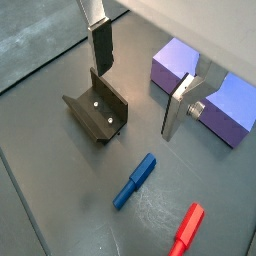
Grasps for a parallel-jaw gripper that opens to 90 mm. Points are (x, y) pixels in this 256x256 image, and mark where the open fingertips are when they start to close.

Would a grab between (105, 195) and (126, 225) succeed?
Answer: No

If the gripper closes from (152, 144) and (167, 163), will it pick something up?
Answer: No

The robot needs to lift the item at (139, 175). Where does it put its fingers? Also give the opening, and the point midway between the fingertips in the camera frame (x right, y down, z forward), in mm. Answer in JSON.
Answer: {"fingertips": [[126, 172], [143, 193]], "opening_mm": 44, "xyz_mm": [18, 77, 292]}

